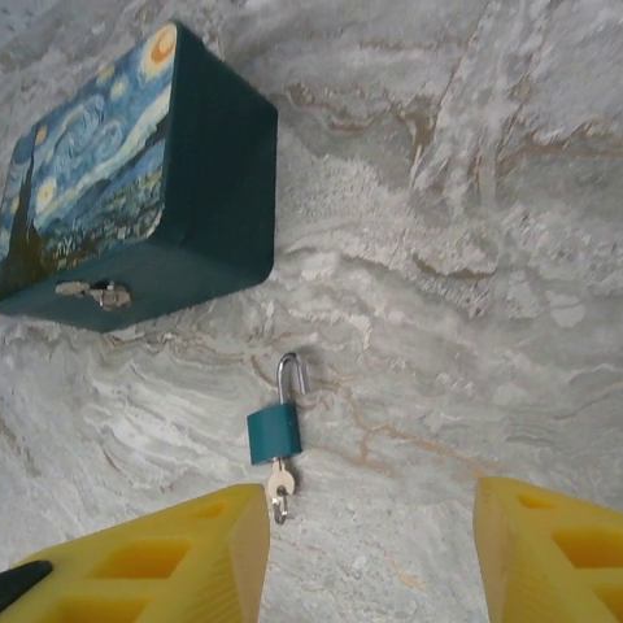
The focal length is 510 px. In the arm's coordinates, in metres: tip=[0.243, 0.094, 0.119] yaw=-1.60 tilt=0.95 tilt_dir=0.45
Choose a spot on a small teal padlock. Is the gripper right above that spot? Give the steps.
Small teal padlock: pixel (273, 427)
Spot straight below the gripper: (536, 501)
Gap right in the picture ≈ -0.115 m
Gap up in the picture ≈ 0.036 m
Picture right, in the arm's axes = (cos(yaw), sin(yaw)) = (cos(-1.60), sin(-1.60)) = (-0.029, -1.000)
Picture up, in the arm's axes = (-sin(yaw), cos(yaw)) = (1.000, -0.029)
Move = gap right × picture right + gap up × picture up = -0.115 × (-0.029, -1.000) + 0.036 × (1.000, -0.029) = (0.039, 0.114) m
New position = tip + move = (0.243, 0.094) + (0.039, 0.114) = (0.282, 0.208) m
Distance to move = √(0.039² + 0.114²) = 0.120 m
Lined up (within 0.02 m)? 0.120 ≥ 0.02, so no
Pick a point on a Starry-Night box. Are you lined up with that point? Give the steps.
Starry-Night box: pixel (136, 210)
Spot straight below the gripper: (536, 501)
Gap right in the picture ≈ -0.141 m
Gap up in the picture ≈ 0.128 m
Picture right, in the arm's axes = (cos(yaw), sin(yaw)) = (cos(-1.60), sin(-1.60)) = (-0.029, -1.000)
Picture up, in the arm's axes = (-sin(yaw), cos(yaw)) = (1.000, -0.029)
Move = gap right × picture right + gap up × picture up = -0.141 × (-0.029, -1.000) + 0.128 × (1.000, -0.029) = (0.132, 0.137) m
New position = tip + move = (0.243, 0.094) + (0.132, 0.137) = (0.375, 0.231) m
Distance to move = √(0.132² + 0.137²) = 0.190 m
Lined up (within 0.02 m)? 0.190 ≥ 0.02, so no
